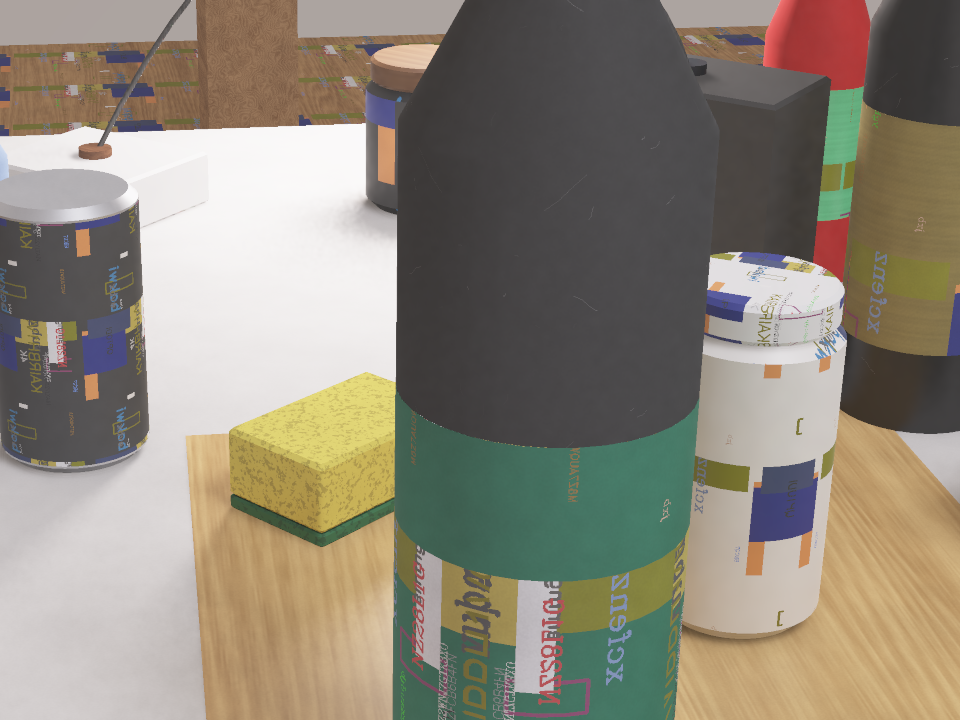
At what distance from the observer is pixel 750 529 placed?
68.9 centimetres

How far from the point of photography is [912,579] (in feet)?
2.494

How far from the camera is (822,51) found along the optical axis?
40.08 inches

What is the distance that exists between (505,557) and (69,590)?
10.86 inches

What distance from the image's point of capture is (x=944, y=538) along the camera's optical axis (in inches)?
31.23

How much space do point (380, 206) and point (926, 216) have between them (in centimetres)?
41.9

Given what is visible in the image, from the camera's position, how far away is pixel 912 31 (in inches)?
32.58

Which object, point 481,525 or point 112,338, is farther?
point 112,338

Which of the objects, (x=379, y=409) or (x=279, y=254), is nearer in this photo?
(x=379, y=409)

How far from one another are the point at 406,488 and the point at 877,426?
416 millimetres

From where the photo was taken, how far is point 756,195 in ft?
2.940

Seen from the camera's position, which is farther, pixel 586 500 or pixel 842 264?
pixel 842 264

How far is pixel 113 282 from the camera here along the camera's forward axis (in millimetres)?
803

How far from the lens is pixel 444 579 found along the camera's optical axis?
20.94 inches

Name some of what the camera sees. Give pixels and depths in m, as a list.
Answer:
- can [71, 321]: 0.799 m
- jar [763, 444]: 0.676 m

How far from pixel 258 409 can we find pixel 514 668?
38.8 centimetres

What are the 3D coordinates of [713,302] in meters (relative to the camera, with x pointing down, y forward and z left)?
(-0.020, 0.666, -0.083)

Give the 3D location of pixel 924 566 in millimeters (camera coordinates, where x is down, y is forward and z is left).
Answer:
(85, 770, -182)
